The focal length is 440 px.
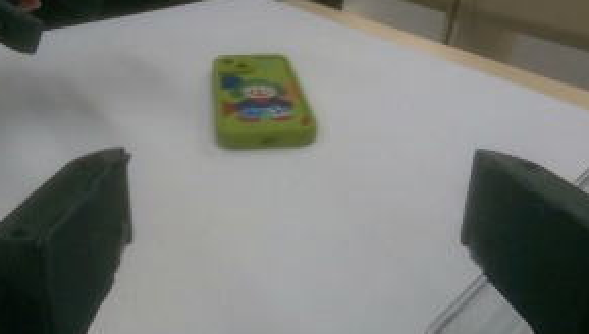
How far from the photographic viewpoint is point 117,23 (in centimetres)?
53.5

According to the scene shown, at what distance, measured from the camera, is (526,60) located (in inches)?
64.83

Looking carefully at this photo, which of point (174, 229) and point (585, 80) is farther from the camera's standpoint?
point (585, 80)

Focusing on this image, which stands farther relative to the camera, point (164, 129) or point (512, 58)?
point (512, 58)

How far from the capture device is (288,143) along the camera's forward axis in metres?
0.33

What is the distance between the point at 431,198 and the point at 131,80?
28.7 centimetres

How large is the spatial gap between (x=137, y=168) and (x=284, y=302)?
0.14 m

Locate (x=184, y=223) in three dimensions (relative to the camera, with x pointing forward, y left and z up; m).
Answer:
(0.256, 0.065, -0.033)

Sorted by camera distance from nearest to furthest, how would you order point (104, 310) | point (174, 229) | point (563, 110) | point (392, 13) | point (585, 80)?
1. point (104, 310)
2. point (174, 229)
3. point (563, 110)
4. point (585, 80)
5. point (392, 13)

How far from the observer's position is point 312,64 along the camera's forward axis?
1.507ft

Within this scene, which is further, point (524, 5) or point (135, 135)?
point (524, 5)

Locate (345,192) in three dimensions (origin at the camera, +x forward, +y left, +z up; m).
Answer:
(0.290, -0.032, -0.016)

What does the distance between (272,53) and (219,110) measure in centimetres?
15.9

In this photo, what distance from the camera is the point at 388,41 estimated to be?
525mm

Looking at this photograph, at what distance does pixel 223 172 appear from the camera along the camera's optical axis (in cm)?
30.0

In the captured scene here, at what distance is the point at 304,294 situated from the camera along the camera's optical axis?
222 mm

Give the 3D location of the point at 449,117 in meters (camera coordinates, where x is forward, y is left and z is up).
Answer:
(0.381, -0.129, 0.042)

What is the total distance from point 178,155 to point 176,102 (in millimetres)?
82

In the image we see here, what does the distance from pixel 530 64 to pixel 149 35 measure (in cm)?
154.1

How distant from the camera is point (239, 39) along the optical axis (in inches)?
19.98

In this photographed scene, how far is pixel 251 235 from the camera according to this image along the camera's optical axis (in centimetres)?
25.2

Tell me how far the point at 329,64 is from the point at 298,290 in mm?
294

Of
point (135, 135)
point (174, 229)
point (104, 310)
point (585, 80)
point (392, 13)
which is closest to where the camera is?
point (104, 310)
